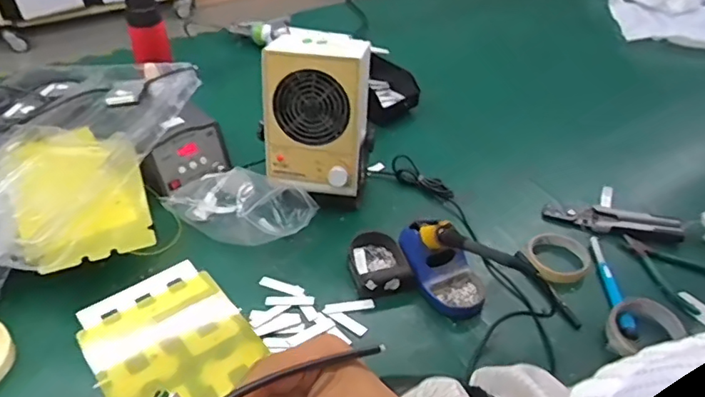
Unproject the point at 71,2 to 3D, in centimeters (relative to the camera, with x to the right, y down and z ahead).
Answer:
(-129.5, -90.2, 251.0)

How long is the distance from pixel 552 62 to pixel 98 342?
50.08 inches

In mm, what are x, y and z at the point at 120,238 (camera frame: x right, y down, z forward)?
(-299, 52, 697)

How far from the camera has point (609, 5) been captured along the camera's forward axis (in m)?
1.432

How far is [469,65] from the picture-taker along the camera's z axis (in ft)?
4.885

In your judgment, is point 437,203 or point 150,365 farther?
point 437,203

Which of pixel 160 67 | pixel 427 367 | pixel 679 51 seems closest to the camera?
pixel 427 367

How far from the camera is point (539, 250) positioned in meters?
0.781

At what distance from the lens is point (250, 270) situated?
2.507ft

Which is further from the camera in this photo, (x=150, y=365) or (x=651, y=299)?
(x=651, y=299)

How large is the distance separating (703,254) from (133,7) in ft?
3.372

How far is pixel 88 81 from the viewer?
0.951 m

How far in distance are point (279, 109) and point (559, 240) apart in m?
0.448

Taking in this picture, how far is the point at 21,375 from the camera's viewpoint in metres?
0.708

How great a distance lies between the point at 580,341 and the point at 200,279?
1.532ft

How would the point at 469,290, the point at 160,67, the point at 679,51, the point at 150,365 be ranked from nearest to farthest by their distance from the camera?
the point at 150,365, the point at 469,290, the point at 160,67, the point at 679,51

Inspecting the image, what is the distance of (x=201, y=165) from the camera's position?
877mm

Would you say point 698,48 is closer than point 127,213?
No

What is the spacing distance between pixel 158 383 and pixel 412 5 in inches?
50.62

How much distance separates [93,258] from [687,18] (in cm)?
143.5

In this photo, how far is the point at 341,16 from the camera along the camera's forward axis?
53.77 inches

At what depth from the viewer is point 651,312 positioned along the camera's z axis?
70.0cm

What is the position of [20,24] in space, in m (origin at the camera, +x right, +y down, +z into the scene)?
(-1.483, -0.775, 2.424)
